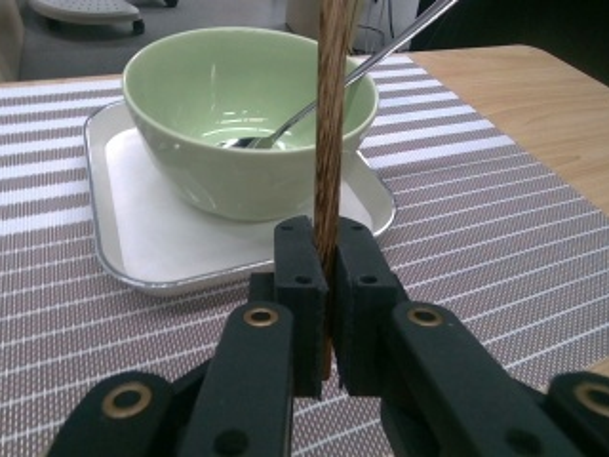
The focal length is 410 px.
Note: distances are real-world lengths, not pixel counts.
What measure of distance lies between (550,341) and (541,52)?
1.261ft

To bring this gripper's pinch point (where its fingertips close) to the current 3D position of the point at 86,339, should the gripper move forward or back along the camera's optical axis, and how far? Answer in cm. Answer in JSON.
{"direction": "forward", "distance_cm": 5.1}

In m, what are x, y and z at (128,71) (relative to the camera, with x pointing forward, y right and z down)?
(0.186, -0.082, -0.073)

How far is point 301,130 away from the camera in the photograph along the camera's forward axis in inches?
9.32

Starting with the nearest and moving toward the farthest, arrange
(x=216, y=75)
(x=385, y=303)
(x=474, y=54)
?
(x=385, y=303) < (x=216, y=75) < (x=474, y=54)

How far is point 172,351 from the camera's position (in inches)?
6.60

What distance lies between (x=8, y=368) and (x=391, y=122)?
0.28 meters

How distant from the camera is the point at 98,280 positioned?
184mm

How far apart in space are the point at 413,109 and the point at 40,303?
0.946 feet

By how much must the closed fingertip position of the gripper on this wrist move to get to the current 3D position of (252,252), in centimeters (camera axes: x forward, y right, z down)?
(9.3, -2.8, 0.4)

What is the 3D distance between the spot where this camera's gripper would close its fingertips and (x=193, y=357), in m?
0.09

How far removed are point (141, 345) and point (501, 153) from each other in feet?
0.90

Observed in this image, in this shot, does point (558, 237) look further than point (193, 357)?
Yes

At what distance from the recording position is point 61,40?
1.52m

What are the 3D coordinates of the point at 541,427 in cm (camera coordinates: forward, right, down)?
(5.0, 2.8, 2.4)

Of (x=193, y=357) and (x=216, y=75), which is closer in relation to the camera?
(x=193, y=357)

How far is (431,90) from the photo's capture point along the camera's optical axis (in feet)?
1.19

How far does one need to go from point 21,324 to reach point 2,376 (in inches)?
0.87

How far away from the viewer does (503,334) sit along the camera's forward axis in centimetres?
20.0

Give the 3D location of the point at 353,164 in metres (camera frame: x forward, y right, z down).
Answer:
(0.244, 0.028, -0.037)

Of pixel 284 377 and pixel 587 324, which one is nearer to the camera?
pixel 284 377

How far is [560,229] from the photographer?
0.26 meters

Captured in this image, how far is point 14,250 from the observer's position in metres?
0.19

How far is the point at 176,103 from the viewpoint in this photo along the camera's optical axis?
0.22 meters

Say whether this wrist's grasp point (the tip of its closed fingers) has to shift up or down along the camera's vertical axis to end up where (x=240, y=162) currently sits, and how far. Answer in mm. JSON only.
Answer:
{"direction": "up", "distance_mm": 33}

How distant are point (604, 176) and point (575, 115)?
89 mm

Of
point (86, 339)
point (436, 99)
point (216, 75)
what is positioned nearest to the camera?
point (86, 339)
